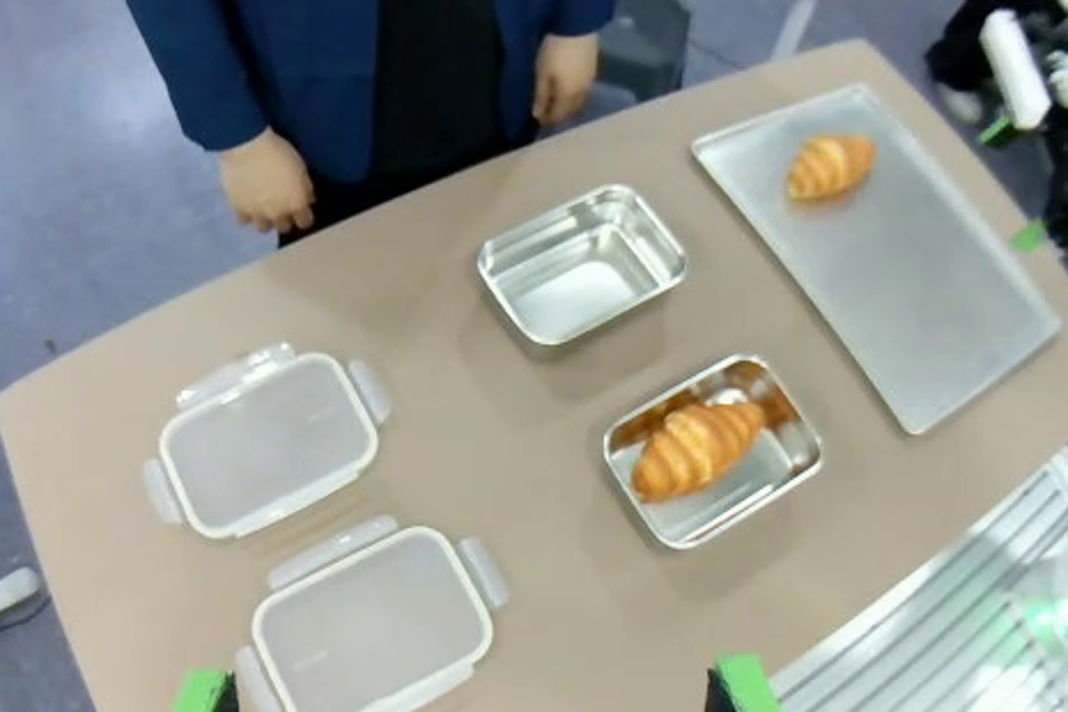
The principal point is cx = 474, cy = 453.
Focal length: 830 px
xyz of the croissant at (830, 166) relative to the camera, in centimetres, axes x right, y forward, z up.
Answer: (39.9, 84.1, 32.2)
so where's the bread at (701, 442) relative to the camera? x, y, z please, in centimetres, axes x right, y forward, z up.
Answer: (19.9, 71.4, 1.0)
